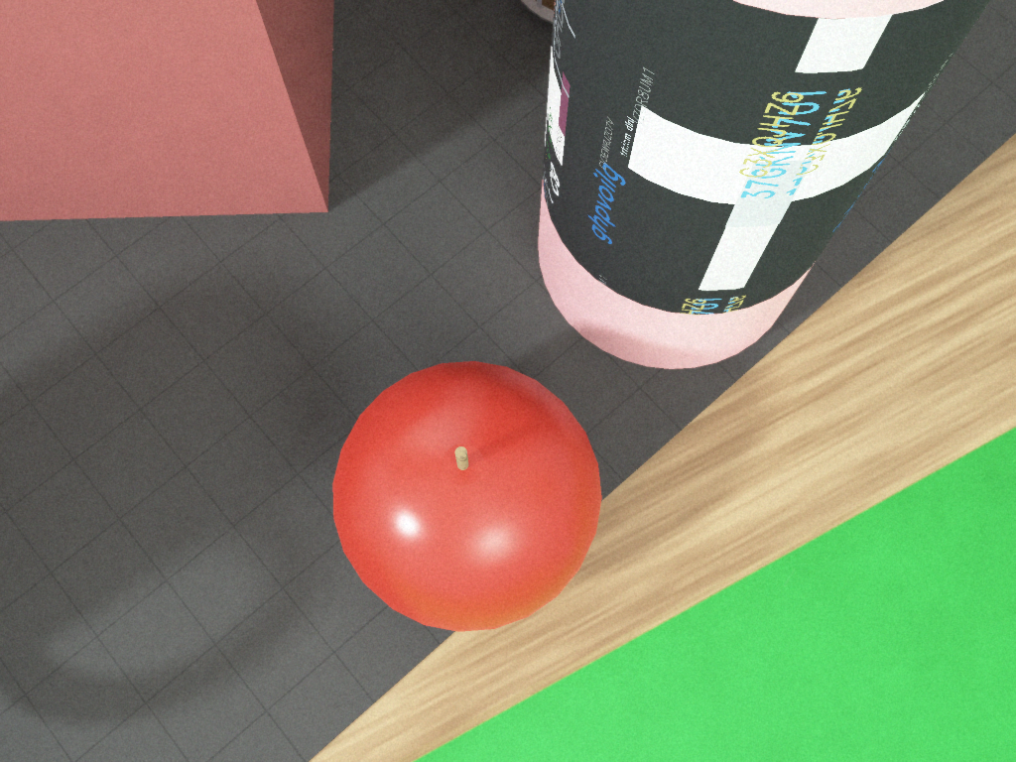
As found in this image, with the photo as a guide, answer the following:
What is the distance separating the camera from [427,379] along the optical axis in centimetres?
23.3

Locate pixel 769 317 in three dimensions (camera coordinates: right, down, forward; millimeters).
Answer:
(69, -17, 271)

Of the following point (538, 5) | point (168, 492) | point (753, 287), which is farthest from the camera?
point (538, 5)

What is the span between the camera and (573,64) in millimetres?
192

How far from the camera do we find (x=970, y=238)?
30.3 centimetres

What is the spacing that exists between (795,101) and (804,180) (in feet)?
0.092

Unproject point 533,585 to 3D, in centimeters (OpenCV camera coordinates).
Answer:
(0.6, 4.5, 22.4)

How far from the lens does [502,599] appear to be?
22.3 cm

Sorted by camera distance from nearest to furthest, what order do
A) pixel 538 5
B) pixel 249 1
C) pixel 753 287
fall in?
pixel 249 1, pixel 753 287, pixel 538 5

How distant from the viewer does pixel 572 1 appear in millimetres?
179

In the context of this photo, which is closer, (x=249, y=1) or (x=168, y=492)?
(x=249, y=1)

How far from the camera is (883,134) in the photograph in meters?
0.185

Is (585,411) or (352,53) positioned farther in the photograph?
(352,53)

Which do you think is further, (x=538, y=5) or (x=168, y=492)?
(x=538, y=5)

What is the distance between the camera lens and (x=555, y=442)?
226 millimetres

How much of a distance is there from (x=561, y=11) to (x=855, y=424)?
15.2 centimetres

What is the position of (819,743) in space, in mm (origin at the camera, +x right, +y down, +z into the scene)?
(253, 295, 830)

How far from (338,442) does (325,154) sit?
3.43 inches

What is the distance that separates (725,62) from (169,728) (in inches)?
8.11

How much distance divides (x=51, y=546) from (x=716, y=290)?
0.185 metres

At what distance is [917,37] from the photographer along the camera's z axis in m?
0.154

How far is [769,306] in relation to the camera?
0.258 meters
